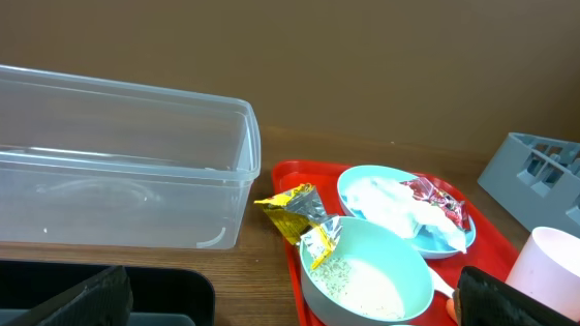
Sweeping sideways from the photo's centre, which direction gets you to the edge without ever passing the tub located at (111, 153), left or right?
right

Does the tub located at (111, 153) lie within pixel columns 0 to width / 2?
yes

